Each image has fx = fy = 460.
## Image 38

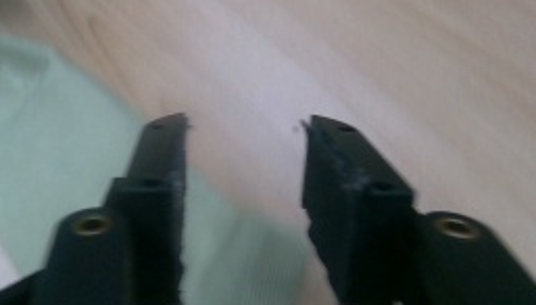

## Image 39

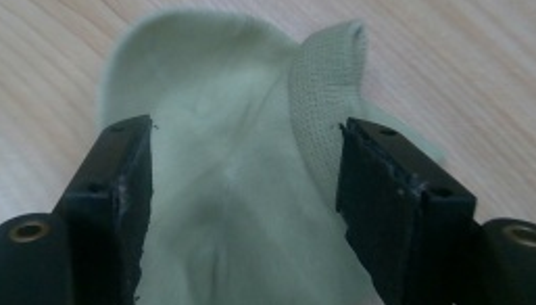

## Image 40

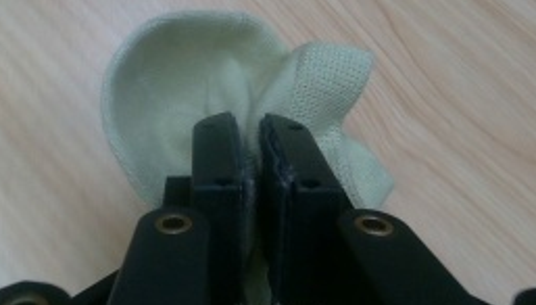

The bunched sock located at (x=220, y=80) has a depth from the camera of 12.2cm.
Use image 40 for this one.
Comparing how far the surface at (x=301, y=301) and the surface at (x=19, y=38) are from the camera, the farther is the surface at (x=19, y=38).
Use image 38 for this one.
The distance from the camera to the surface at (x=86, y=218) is 6.9cm.
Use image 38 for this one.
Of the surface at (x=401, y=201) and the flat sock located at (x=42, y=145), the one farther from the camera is the flat sock located at (x=42, y=145).
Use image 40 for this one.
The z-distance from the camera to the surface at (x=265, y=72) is 12.5cm.
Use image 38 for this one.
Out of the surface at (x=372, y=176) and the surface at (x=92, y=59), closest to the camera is the surface at (x=372, y=176).
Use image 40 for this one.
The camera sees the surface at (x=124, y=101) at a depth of 10.7cm.
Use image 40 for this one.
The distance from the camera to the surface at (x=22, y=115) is 14.1cm.
